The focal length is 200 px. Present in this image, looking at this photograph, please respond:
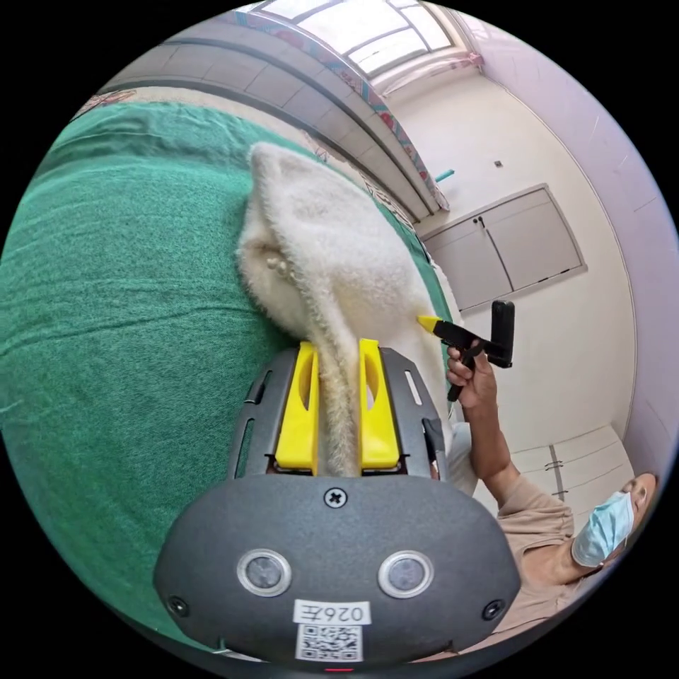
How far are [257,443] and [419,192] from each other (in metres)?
2.175

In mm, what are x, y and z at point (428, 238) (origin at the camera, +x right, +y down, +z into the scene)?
(1019, -1276, 2032)

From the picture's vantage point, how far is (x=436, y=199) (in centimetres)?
161.1

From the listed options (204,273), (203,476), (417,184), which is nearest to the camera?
(203,476)

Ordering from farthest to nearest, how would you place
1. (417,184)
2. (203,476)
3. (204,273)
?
(417,184) > (204,273) > (203,476)

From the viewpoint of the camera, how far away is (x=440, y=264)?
80.59 inches

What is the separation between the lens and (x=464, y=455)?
1.258 feet

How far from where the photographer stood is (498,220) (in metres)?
1.516

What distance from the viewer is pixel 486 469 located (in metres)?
0.333

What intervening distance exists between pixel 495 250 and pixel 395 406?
2.529 meters

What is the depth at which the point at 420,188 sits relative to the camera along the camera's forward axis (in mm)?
1397

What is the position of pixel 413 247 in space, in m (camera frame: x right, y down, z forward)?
(0.293, -0.410, 0.741)

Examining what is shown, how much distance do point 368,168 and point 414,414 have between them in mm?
1636

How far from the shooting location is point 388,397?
0.088 metres

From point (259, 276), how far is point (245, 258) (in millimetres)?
23

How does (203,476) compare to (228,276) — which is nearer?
(203,476)

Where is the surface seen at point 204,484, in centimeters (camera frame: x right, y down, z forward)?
(-9.3, 9.2, 9.4)

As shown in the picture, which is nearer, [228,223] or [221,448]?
[221,448]

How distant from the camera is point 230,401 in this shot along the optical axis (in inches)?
5.03

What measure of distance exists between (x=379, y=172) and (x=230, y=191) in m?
1.521

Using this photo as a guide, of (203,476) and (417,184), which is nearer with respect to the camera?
(203,476)

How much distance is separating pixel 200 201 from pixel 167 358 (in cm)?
15.8

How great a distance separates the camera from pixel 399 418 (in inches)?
3.03
